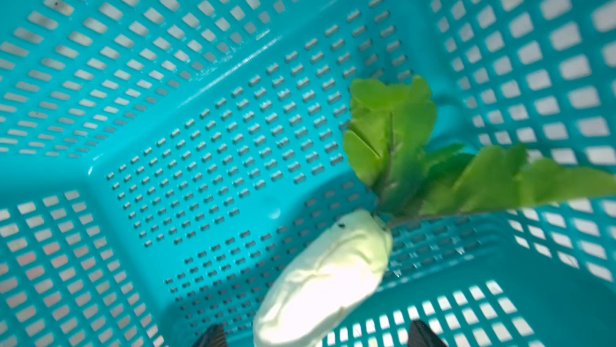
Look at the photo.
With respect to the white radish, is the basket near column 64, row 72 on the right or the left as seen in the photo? left
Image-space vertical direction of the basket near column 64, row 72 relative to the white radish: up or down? up
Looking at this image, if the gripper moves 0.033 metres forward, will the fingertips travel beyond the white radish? no
